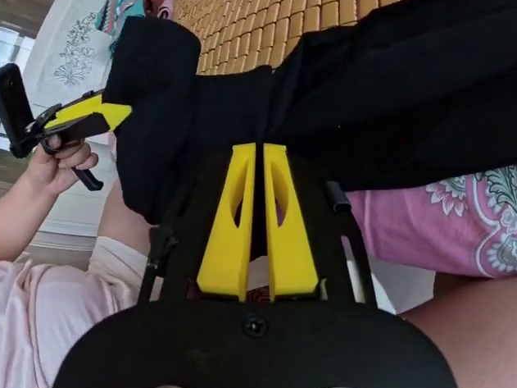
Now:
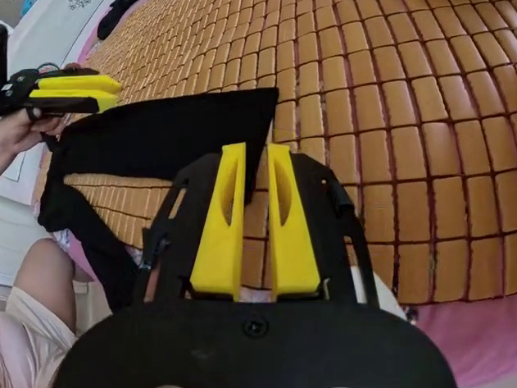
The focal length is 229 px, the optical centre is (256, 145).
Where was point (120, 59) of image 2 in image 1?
out of view
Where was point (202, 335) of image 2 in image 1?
on the gripper
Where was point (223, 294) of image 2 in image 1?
on the gripper
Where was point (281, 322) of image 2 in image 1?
on the gripper
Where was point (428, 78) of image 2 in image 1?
out of view
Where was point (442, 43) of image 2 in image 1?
out of view
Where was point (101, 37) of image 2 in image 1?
out of view
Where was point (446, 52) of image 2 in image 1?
out of view
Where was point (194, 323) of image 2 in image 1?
on the gripper
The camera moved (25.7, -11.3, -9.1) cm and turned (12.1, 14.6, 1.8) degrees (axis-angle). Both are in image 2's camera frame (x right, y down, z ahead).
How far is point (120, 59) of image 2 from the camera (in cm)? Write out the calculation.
In image 1: out of view, so can't triangulate
Estimated depth ≈ 59.8 cm
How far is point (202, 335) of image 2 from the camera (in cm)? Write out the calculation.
In image 1: it moves with the camera, so can't triangulate
Estimated depth ≈ 4.1 cm
